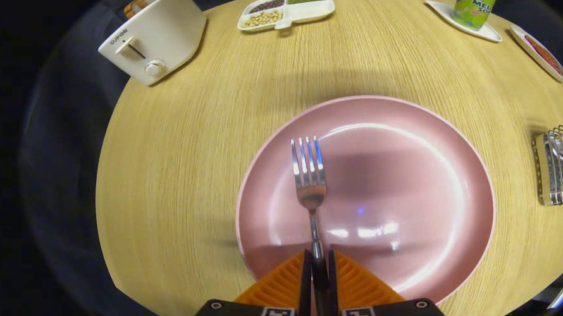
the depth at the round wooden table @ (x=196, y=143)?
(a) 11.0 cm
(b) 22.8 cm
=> (b) 22.8 cm
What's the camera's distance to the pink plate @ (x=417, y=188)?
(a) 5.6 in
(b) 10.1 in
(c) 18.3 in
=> (a) 5.6 in
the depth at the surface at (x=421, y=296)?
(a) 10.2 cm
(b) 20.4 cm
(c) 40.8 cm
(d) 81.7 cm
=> (a) 10.2 cm
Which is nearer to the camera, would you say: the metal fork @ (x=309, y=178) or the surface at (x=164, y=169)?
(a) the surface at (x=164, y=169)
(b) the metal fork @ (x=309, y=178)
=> (b) the metal fork @ (x=309, y=178)
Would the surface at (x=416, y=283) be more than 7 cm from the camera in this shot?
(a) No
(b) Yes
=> (b) Yes
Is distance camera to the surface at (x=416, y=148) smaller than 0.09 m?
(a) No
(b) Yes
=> (a) No
